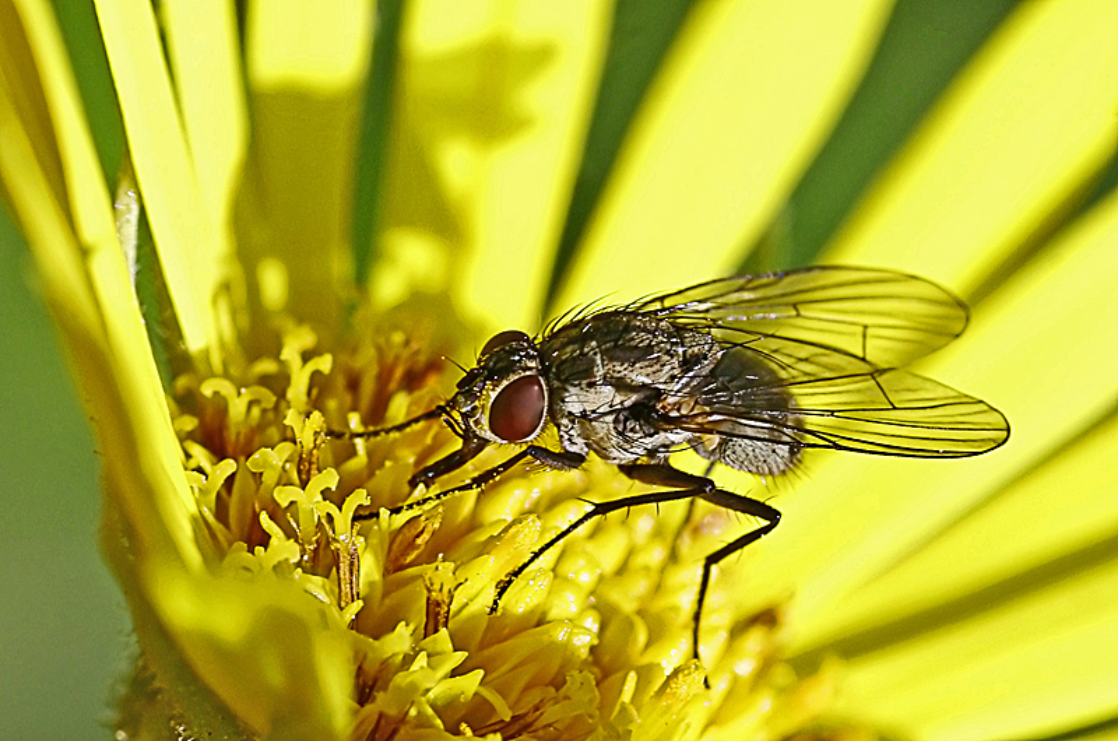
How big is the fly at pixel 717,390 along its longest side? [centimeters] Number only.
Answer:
1.0
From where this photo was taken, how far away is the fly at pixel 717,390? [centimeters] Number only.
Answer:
3.8
